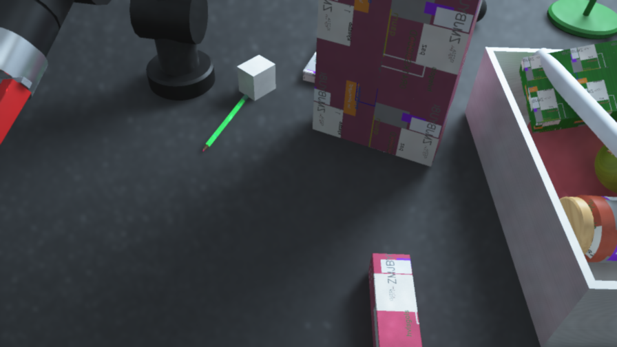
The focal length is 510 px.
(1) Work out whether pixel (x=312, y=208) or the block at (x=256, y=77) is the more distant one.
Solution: the block at (x=256, y=77)
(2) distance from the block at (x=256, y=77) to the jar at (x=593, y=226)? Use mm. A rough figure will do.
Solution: 508 millimeters
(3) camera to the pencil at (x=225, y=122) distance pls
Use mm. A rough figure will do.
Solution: 773 millimeters
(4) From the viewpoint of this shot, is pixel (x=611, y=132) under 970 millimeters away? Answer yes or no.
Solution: yes
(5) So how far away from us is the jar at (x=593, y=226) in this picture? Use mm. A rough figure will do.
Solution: 551 millimeters
